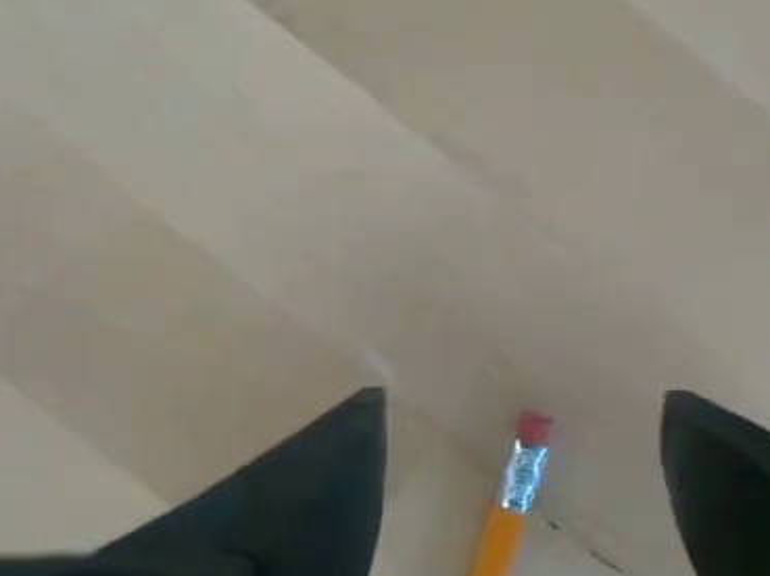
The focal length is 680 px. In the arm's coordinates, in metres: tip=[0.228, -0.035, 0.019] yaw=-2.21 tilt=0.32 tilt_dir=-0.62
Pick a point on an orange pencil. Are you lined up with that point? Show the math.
Orange pencil: at (503, 526)
Where the gripper would land: (516, 395)
Error right in the image ≈ -0.002 m
Error up in the image ≈ -0.025 m
Image right, in the arm's axes = (cos(yaw), sin(yaw)) = (cos(-2.21), sin(-2.21)) = (-0.597, -0.803)
Image up, in the arm's axes = (-sin(yaw), cos(yaw)) = (0.803, -0.597)
Move = error right × image right + error up × image up = -0.002 × (-0.597, -0.803) + (-0.025) × (0.803, -0.597) = (-0.019, 0.017) m
New position = tip + move = (0.228, -0.035) + (-0.019, 0.017) = (0.209, -0.018) m
Distance to move = √((-0.019)² + 0.017²) = 0.025 m
Lined up (within 0.02 m)? 0.025 ≥ 0.02, so no
